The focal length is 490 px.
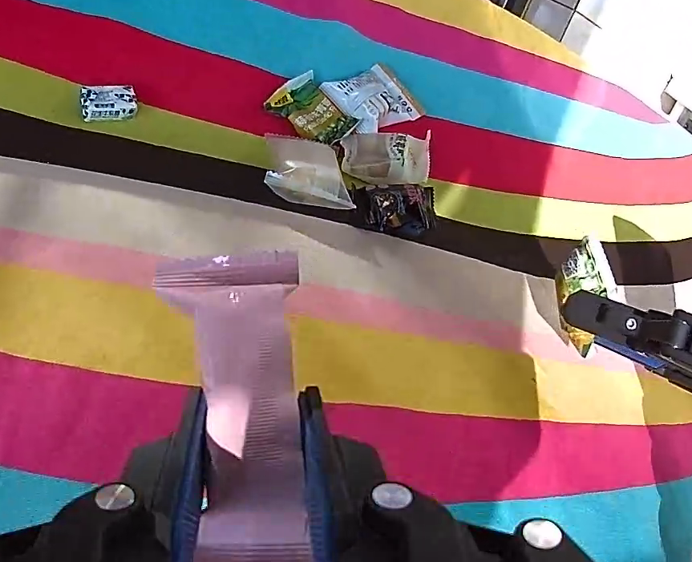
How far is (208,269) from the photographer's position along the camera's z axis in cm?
11.2

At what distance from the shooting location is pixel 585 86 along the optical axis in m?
0.478

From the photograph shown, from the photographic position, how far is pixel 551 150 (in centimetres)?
44.0

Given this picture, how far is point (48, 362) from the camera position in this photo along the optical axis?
14.6 cm

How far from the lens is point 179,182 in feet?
0.845

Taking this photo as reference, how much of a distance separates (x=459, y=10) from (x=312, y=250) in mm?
328

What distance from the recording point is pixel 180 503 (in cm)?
7.3

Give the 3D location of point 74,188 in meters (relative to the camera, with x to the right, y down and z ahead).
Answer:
(-0.135, -0.047, 0.218)

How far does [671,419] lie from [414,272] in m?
0.223

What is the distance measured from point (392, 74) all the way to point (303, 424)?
14.32 inches

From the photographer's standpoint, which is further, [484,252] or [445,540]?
[484,252]

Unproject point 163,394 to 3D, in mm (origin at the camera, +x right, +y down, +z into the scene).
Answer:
(-62, 39, 158)

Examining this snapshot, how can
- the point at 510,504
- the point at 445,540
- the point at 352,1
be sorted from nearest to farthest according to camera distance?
the point at 445,540
the point at 510,504
the point at 352,1

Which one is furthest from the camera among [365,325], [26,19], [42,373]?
[26,19]

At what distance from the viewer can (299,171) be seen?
10.83 inches

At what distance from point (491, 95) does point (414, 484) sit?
0.377 meters

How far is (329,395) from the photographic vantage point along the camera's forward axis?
189 millimetres

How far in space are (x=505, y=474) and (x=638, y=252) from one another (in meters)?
0.304

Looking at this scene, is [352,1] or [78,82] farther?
[352,1]

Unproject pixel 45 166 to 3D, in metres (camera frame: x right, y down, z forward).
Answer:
(-0.157, -0.062, 0.222)

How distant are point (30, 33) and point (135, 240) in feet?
0.665

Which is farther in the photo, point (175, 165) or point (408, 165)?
point (408, 165)

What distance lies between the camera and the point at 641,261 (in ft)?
1.286
